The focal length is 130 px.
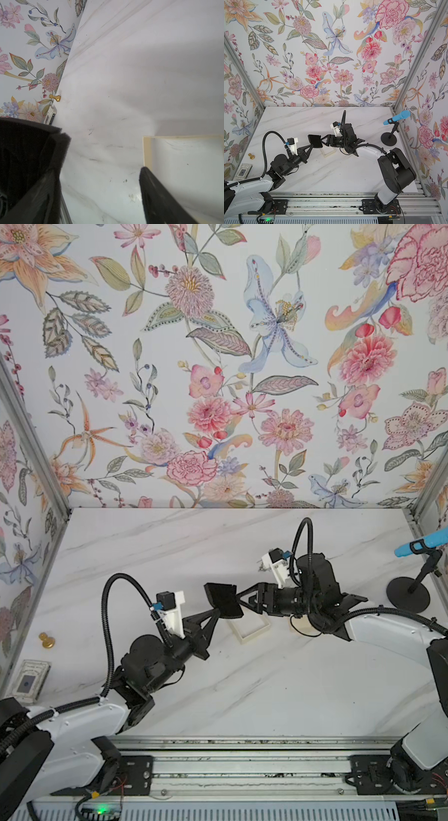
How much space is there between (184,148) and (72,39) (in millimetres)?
642

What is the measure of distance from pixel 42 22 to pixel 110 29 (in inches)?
14.07

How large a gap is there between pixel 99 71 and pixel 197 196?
31.3 cm

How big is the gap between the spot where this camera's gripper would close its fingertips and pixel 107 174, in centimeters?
18.4

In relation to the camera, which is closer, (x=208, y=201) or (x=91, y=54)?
(x=208, y=201)

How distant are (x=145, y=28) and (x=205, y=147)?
0.235m

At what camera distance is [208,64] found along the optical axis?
186 mm

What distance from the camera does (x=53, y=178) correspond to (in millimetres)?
82

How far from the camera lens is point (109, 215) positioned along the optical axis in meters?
0.244

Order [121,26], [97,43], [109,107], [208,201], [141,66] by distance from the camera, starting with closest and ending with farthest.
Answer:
[208,201] < [141,66] < [109,107] < [121,26] < [97,43]

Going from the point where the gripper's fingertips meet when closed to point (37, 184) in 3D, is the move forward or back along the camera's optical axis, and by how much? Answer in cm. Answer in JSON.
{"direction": "back", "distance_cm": 2.2}

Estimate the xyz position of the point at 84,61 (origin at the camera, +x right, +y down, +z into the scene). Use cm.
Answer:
(-10.1, -17.0, 43.7)

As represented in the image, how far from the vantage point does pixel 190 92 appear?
7.64 inches

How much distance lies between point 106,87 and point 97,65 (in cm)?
9.4

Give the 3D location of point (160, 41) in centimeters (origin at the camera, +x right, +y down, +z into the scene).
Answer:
(8.8, -12.3, 24.3)

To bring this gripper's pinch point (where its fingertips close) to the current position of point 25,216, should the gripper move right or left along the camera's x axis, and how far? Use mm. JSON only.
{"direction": "left", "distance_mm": 29}

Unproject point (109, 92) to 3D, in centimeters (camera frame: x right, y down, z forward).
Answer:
(-0.9, -4.5, 31.1)

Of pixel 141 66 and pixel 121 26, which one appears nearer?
pixel 141 66

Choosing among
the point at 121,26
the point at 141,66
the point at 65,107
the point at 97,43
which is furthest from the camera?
the point at 65,107

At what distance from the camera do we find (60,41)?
0.570 metres

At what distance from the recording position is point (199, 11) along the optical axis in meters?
0.208

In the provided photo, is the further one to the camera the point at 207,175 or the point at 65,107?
the point at 65,107

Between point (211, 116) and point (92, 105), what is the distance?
0.834 ft

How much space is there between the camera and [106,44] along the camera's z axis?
14.29 inches

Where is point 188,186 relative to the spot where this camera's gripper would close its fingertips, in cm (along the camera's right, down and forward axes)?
(10.6, 4.0, 7.9)

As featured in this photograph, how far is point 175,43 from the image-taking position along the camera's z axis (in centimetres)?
22.2

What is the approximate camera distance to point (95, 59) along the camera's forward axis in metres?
0.386
